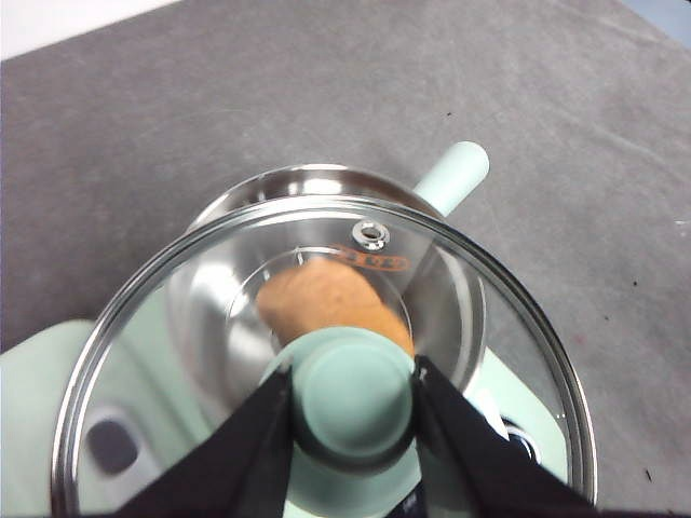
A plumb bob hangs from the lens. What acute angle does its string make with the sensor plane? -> approx. 60 degrees
